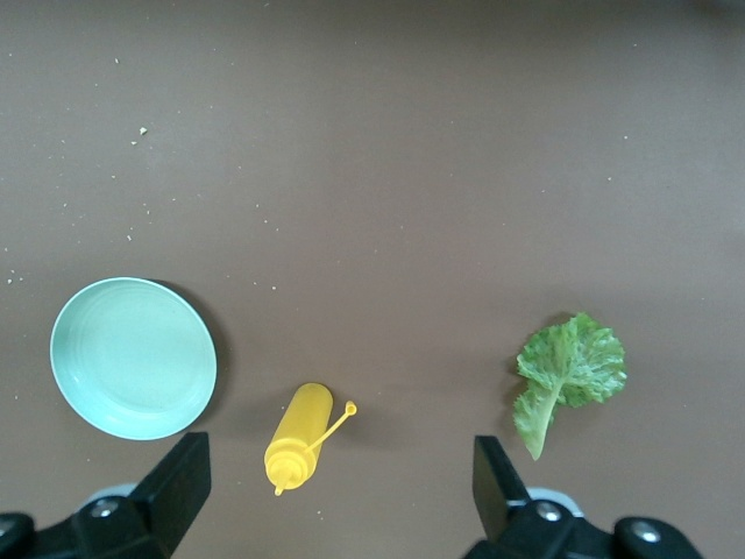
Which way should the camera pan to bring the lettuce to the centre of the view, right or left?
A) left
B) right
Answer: B) right
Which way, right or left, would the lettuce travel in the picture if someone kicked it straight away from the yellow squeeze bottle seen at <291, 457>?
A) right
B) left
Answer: A) right
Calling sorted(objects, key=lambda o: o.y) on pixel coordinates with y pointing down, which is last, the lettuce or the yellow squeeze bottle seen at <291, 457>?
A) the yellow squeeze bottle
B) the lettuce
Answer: A) the yellow squeeze bottle
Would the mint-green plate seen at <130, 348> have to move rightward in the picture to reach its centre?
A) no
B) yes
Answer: B) yes
